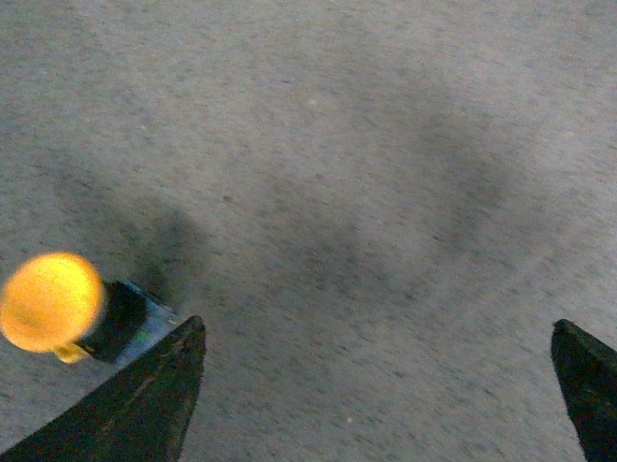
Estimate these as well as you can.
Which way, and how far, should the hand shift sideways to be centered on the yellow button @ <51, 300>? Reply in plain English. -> 12.0 centimetres left, roughly.
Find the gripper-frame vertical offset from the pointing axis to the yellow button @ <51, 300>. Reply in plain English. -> Move the gripper 3.3 centimetres down.
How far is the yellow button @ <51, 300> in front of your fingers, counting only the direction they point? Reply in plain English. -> 5.1 centimetres from the fingertips.
